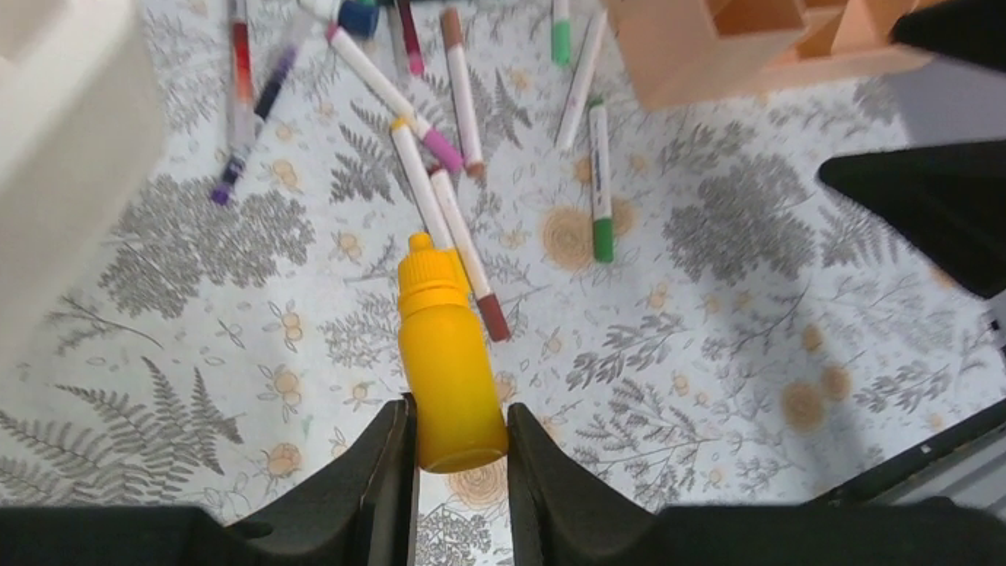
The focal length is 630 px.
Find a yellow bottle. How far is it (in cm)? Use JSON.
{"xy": [461, 428], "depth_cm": 13.6}
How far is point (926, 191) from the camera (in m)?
0.23
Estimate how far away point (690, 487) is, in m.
0.43
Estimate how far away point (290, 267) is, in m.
0.38
